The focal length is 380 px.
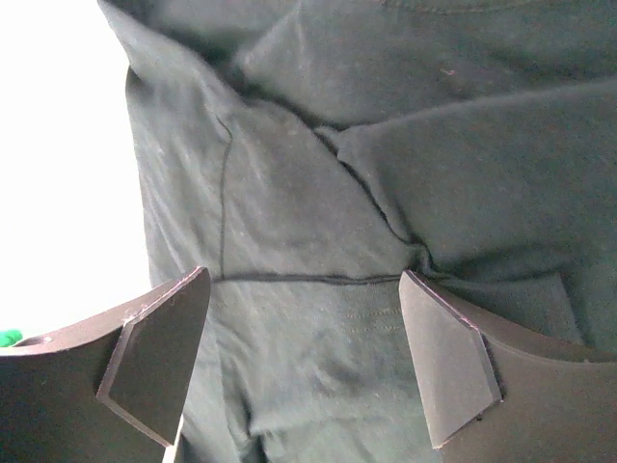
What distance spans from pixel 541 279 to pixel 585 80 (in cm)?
5.6

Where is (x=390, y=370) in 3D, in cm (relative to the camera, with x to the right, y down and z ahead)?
(3.3, 5.7, 15.4)

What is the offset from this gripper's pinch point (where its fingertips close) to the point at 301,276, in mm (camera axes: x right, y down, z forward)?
(-1, 2, 14)

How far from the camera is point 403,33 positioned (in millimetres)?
122

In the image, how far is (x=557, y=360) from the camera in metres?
0.057

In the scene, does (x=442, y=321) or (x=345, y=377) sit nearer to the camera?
(x=442, y=321)

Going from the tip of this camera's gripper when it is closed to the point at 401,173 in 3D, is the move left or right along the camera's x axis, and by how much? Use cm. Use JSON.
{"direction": "right", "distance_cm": 3.4}

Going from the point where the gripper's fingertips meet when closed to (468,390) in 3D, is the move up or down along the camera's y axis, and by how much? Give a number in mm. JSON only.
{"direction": "down", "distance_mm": 19}

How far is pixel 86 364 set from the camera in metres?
0.069

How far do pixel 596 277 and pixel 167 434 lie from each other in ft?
0.435

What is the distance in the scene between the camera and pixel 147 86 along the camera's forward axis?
0.652 ft

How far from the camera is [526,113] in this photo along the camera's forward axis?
4.19 inches

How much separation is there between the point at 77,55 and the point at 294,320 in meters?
0.249

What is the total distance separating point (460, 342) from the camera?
91mm

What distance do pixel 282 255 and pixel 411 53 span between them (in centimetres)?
9.3

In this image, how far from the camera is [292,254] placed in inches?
6.46

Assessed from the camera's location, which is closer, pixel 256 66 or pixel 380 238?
pixel 380 238

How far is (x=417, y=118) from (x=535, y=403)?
0.088 m

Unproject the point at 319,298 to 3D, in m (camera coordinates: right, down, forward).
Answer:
(0.004, 0.029, 0.160)

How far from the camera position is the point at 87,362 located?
0.069 meters

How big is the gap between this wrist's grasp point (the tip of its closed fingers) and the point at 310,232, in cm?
1.9

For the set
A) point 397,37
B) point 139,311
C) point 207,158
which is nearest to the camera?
point 139,311

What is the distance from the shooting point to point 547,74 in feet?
0.339

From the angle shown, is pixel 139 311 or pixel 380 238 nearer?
pixel 139 311

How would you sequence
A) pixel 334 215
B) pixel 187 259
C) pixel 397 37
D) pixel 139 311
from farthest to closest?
pixel 187 259 > pixel 334 215 > pixel 397 37 > pixel 139 311

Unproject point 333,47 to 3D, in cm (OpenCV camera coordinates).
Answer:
(0.8, -6.6, 13.5)

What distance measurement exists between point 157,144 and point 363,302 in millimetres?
134
